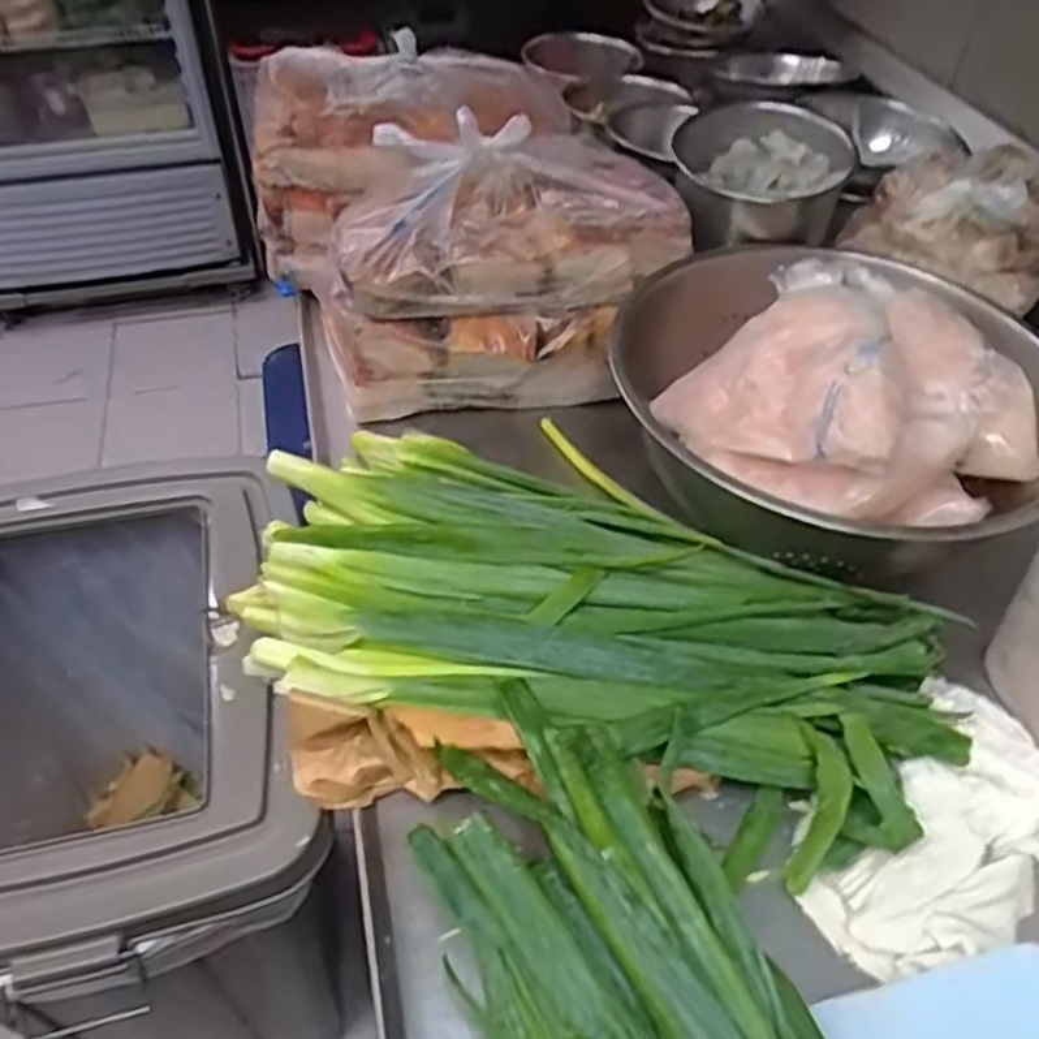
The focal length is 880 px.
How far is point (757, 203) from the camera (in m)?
0.743
